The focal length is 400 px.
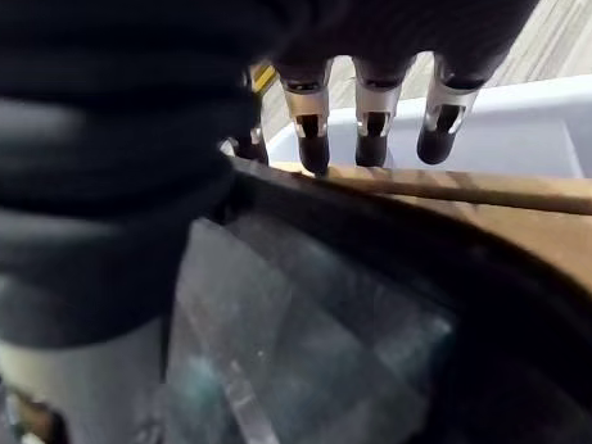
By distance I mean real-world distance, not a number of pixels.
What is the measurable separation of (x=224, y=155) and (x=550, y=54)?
1.12m

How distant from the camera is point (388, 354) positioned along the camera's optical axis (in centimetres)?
12.6

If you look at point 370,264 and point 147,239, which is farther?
point 370,264

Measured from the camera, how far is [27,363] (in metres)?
0.06

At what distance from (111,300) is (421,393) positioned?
0.09 metres

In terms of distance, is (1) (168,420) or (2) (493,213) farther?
(1) (168,420)

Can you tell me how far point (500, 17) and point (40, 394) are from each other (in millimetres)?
109

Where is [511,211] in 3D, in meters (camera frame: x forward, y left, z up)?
(0.126, -0.069, 0.003)

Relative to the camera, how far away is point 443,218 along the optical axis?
0.431ft

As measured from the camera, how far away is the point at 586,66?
843 millimetres

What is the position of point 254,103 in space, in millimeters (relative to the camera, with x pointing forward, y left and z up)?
(72, 7, 21)

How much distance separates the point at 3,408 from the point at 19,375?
18.8 centimetres

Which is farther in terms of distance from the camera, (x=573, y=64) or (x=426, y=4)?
(x=573, y=64)

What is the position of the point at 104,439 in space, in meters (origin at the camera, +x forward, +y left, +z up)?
(0.074, 0.034, -0.039)

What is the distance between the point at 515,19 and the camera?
0.09 meters

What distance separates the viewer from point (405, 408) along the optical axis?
0.12 meters

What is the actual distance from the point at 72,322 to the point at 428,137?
0.13 metres

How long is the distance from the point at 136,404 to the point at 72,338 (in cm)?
2.0

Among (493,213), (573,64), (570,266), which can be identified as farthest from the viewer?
(573,64)

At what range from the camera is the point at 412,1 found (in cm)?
7.5

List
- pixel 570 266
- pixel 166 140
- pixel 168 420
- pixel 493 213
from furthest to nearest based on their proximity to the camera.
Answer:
pixel 168 420 > pixel 493 213 > pixel 570 266 > pixel 166 140

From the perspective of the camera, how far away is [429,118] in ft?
0.47

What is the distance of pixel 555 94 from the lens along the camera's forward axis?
214 millimetres
